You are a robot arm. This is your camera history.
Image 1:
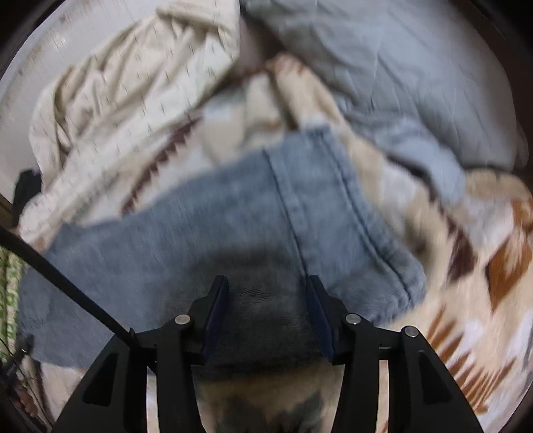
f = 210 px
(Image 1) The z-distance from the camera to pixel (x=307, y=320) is 115 millimeters.
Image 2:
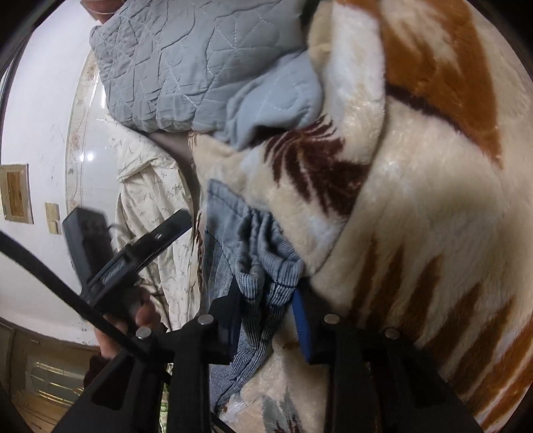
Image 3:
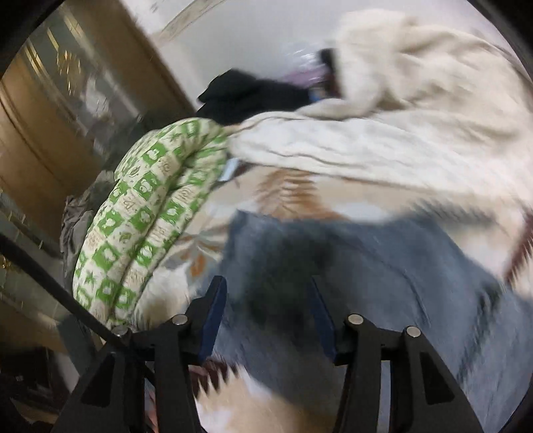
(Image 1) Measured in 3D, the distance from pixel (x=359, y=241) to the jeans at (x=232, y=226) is 94 millimeters.
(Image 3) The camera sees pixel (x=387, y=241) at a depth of 213 millimeters.
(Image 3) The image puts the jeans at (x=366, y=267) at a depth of 205 millimeters.
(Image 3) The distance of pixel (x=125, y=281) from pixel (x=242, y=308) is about 217 millimeters.
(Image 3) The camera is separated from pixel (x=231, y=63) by 693 millimeters.
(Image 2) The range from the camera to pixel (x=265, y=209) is 122 millimeters.
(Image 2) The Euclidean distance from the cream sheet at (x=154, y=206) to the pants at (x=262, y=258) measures 484 millimeters.
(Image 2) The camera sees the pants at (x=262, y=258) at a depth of 115 millimeters.
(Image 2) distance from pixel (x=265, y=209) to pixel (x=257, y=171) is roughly 24 millimeters
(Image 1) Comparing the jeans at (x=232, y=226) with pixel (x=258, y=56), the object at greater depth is pixel (x=258, y=56).
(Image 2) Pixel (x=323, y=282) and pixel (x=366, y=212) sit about 41 millimeters from each other.
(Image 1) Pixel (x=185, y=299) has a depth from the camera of 138 millimeters.
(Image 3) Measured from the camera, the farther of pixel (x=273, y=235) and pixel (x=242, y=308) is pixel (x=273, y=235).
